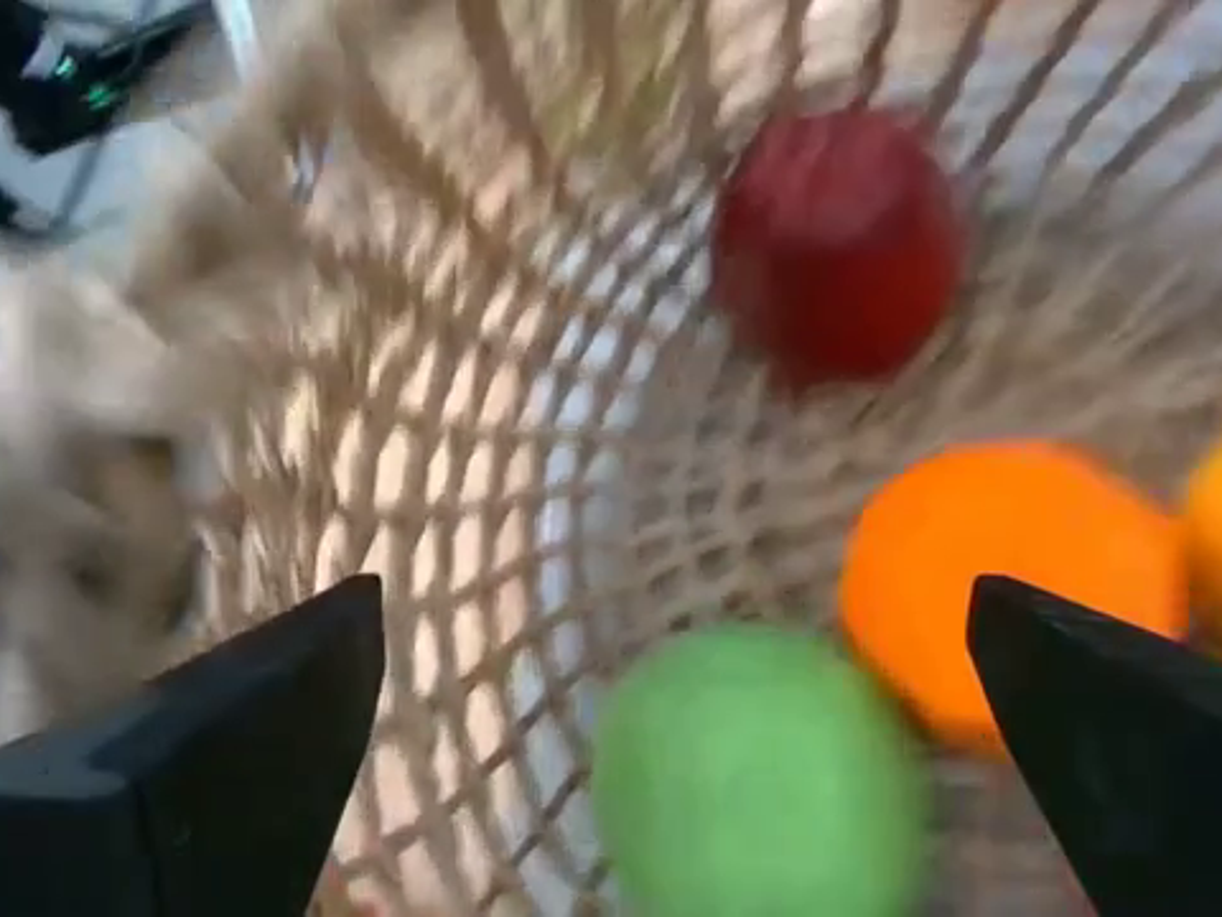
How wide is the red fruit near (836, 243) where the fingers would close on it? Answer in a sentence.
I'd put it at 6.8 centimeters.
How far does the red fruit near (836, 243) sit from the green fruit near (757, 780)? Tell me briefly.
About 13.3 centimeters apart.
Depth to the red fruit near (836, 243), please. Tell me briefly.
Approximately 21.4 centimeters.
